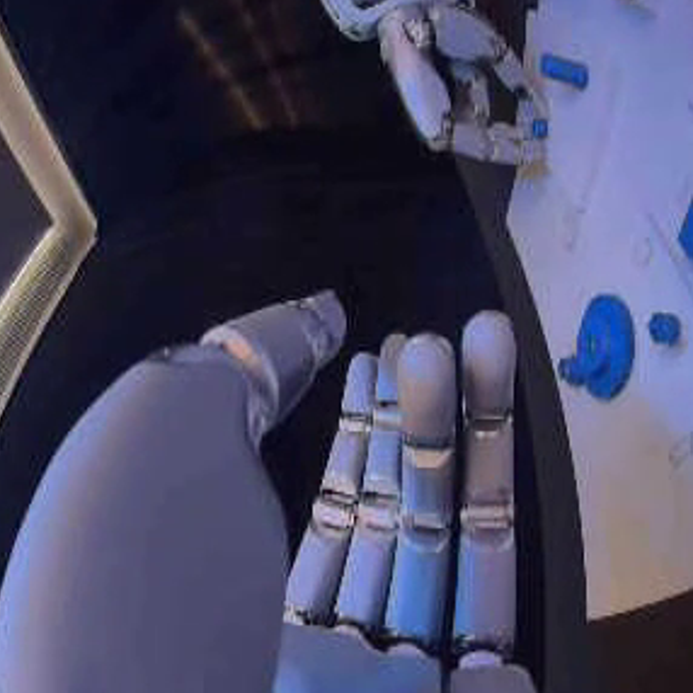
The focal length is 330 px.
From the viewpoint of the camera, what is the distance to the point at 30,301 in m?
1.02

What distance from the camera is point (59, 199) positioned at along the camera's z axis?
128.3 centimetres

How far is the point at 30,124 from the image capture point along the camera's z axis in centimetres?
115.6

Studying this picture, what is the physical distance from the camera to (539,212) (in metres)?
0.35

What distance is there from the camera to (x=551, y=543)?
0.990 feet
